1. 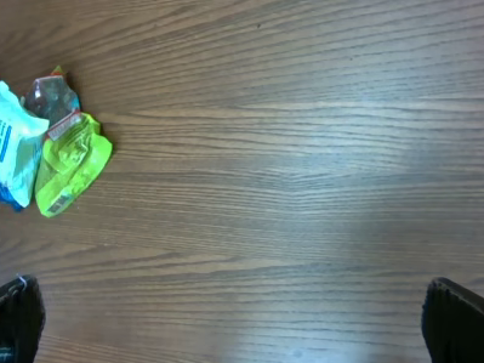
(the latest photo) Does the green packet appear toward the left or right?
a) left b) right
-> a) left
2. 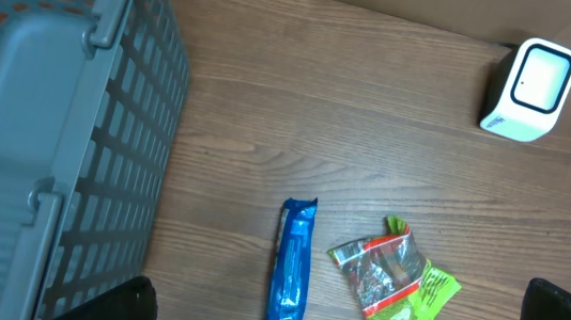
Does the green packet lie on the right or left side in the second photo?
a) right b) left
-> a) right
